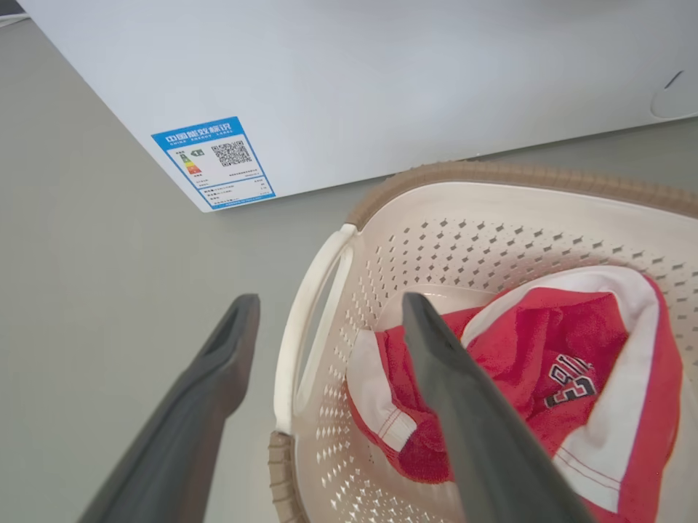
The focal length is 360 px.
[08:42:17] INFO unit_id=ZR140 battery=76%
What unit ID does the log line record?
ZR140
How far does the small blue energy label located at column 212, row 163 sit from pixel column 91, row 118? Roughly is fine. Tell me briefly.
About 336 mm apart.
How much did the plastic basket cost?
Can't tell from the photo
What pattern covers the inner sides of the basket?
Rows of small holes
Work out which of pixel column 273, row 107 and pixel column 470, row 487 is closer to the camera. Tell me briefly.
Closer: pixel column 470, row 487
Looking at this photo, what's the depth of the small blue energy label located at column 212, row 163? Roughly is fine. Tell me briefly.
Estimated at 312 mm.
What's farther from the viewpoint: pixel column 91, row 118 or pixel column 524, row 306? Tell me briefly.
Pixel column 91, row 118 is the more distant one.
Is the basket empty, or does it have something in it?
It has a red and white piece of fabric in it.
